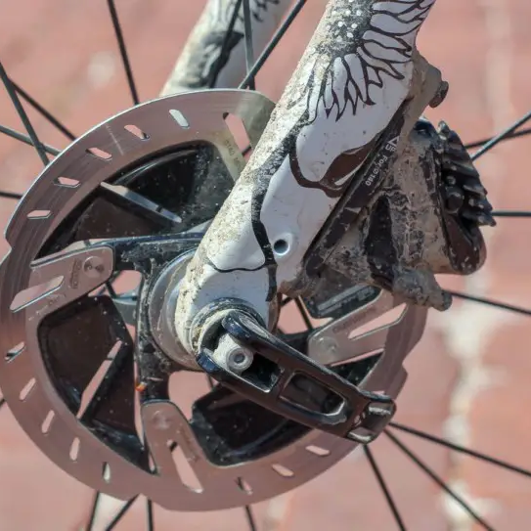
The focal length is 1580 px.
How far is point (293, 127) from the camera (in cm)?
48.8
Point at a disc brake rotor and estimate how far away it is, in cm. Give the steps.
Position in the image: (128, 336)
Edges: (78, 140), (243, 504)
Size in pixels = √((243 - 78)² + (504 - 140)²) = 400 px
Real size ≈ 13.8 cm
Distance = focal length · real size / size in pixels = 1580 · 13.8 / 400 = 54.5 cm
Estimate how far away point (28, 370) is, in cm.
54.4
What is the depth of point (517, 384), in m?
0.832
